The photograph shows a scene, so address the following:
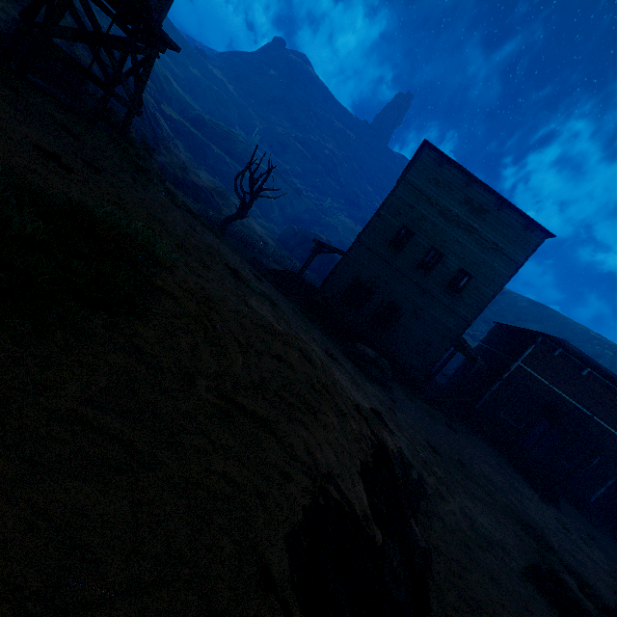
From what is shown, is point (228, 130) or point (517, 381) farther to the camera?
point (228, 130)

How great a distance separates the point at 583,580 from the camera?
9.74 meters

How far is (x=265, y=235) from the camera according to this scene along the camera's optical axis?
41250 millimetres

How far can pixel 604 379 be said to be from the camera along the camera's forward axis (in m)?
17.7

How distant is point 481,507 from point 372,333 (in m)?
9.74

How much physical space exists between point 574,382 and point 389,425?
53.5 feet

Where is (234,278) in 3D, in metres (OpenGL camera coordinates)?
(-1.95, 0.80, -8.14)

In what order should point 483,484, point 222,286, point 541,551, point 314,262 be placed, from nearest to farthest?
point 222,286
point 541,551
point 483,484
point 314,262

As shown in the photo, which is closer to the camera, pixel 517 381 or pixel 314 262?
pixel 517 381

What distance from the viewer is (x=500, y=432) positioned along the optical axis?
19016mm

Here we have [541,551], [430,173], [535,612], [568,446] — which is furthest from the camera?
[568,446]

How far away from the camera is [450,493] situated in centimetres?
864

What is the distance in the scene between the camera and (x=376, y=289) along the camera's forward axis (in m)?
17.7

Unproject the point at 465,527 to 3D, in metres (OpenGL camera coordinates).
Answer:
(3.94, -5.51, -7.75)

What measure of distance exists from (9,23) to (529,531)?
29001mm

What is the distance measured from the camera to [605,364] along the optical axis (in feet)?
164

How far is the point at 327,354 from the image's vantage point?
10.1m

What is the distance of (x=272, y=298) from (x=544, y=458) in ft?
64.6

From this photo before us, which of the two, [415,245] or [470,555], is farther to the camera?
[415,245]

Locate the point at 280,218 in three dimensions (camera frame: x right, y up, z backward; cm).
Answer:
(-631, 2000, -6844)

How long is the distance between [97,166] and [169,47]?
236 inches

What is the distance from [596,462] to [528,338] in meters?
7.74

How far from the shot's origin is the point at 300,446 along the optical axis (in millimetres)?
1954
